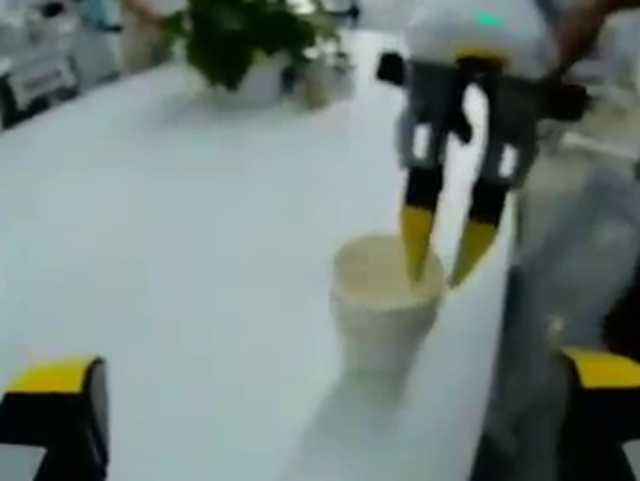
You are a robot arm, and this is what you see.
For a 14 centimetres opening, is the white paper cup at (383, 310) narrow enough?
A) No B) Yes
B) Yes
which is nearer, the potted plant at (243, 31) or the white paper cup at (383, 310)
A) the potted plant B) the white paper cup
B) the white paper cup
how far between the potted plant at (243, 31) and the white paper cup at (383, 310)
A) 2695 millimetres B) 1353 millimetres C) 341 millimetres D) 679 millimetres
D) 679 millimetres
